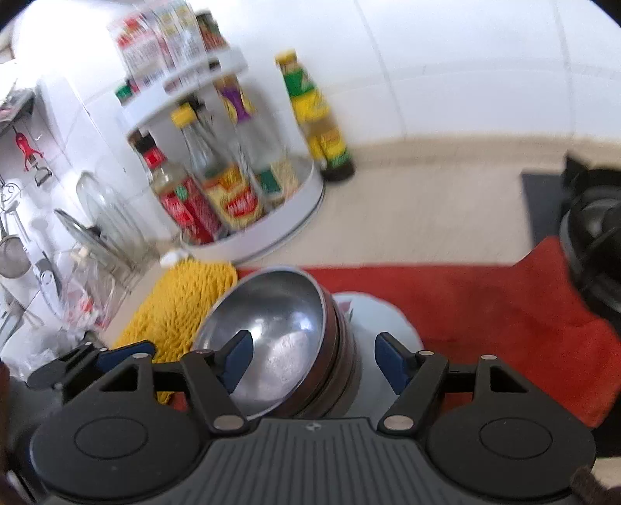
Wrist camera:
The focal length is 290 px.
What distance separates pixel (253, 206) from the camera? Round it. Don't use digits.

Sixteen inches.

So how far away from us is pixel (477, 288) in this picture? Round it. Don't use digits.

Ten inches.

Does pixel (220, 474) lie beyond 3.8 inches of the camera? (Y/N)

N.

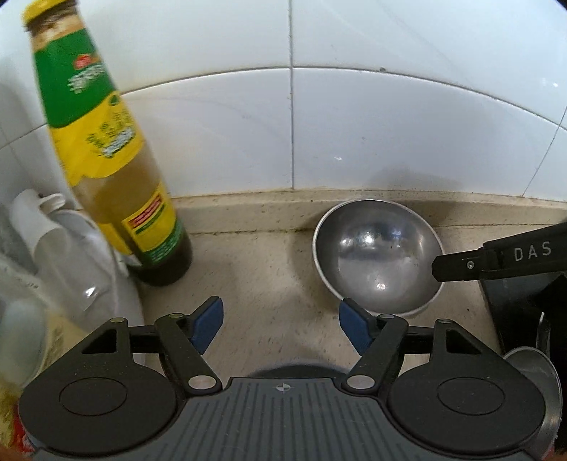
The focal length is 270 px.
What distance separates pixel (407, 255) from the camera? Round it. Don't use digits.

Nine inches.

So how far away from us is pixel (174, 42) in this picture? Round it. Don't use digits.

Six inches.

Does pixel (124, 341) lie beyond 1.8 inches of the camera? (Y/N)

Y.

